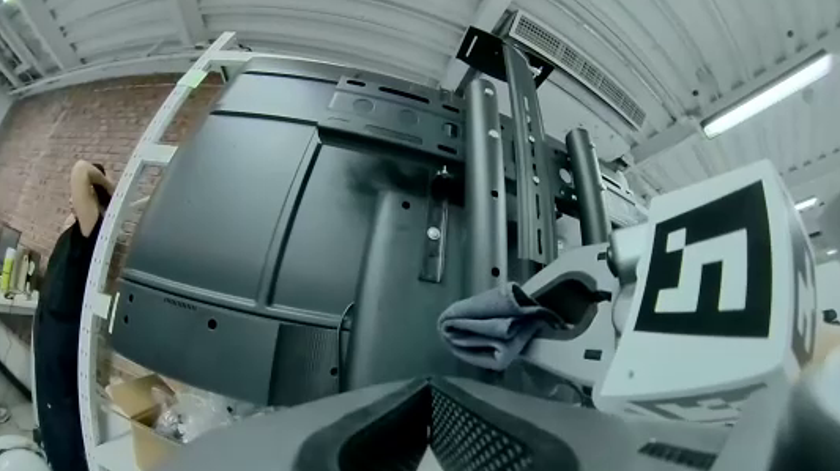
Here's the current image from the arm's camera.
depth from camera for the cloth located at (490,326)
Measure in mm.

150 mm

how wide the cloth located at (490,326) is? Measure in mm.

48 mm

